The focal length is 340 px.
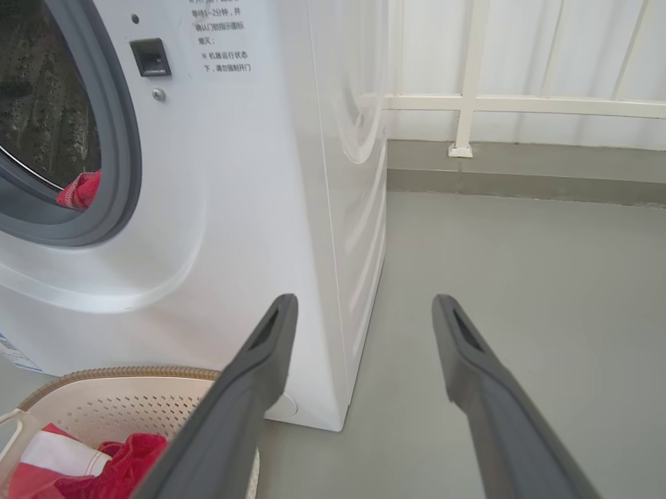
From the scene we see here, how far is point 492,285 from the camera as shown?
2.446ft

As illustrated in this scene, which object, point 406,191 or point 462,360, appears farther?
point 406,191

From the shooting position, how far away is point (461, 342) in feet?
0.269

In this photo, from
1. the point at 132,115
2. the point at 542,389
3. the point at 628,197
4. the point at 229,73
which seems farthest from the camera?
the point at 628,197

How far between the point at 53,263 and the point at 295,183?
0.356 m

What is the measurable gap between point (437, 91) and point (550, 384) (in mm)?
973

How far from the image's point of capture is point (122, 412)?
1.571 ft

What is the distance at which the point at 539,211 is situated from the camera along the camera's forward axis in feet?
3.276

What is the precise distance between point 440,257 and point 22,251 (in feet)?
2.530

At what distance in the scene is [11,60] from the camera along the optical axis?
0.588 m

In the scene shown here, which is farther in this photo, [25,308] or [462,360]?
[25,308]

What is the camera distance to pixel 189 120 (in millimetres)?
263

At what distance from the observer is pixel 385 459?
44.6 cm

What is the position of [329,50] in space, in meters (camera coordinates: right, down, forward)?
(-0.002, -0.155, 0.282)

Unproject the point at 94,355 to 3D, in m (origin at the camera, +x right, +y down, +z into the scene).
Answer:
(-0.343, 0.154, 0.501)

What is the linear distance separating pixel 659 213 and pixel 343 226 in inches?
42.88

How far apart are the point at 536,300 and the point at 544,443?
753 mm

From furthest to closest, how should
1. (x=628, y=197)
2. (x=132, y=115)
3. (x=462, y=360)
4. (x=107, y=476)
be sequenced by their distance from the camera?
1. (x=628, y=197)
2. (x=107, y=476)
3. (x=132, y=115)
4. (x=462, y=360)

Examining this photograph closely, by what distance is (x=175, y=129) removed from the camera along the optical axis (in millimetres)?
272

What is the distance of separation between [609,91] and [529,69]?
251 millimetres

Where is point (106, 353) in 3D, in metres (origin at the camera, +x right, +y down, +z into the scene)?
(-0.315, 0.147, 0.486)

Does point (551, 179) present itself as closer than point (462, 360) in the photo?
No

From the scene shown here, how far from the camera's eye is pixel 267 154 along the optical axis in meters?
0.241
